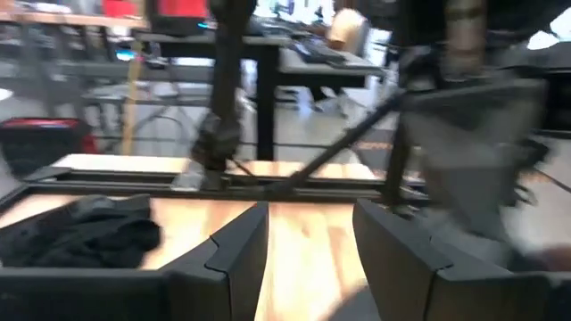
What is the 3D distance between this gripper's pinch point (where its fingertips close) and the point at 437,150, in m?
0.087

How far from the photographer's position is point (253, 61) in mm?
911

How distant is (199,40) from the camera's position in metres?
0.858

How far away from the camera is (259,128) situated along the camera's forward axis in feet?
3.357

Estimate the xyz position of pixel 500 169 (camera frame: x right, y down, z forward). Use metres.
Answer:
(0.102, 0.003, 0.138)

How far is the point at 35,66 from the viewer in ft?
6.888

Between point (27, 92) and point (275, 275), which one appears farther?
point (27, 92)

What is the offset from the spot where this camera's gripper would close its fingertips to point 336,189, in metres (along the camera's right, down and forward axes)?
(0.094, 0.037, 0.509)

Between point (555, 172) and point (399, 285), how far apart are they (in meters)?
3.211

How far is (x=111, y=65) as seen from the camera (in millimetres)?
2051

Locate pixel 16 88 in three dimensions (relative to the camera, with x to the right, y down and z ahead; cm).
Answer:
(-205.7, -56.5, 217.1)

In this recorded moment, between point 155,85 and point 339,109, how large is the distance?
207.3 centimetres

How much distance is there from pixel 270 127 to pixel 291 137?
167.3 cm

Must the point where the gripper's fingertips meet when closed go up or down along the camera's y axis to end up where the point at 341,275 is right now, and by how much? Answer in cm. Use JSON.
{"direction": "down", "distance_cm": 15.0}

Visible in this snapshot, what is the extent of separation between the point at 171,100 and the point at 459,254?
2.403 metres

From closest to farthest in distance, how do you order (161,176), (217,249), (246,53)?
(217,249)
(161,176)
(246,53)

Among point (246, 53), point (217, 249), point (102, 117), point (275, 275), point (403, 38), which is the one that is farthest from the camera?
point (102, 117)

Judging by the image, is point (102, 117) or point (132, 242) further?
point (102, 117)

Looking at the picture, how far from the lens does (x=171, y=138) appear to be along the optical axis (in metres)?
2.443

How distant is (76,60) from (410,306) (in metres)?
2.752

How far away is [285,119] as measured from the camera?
123.58 inches

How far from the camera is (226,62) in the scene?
1.493 feet

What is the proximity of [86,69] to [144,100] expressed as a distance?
0.449 metres

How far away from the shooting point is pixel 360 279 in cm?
42.8

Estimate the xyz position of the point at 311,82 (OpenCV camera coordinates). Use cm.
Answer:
(7.8, -26.4, 94.5)

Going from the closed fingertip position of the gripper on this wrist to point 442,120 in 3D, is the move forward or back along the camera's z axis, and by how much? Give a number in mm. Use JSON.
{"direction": "forward", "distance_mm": 49}

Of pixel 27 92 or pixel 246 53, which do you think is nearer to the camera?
pixel 246 53
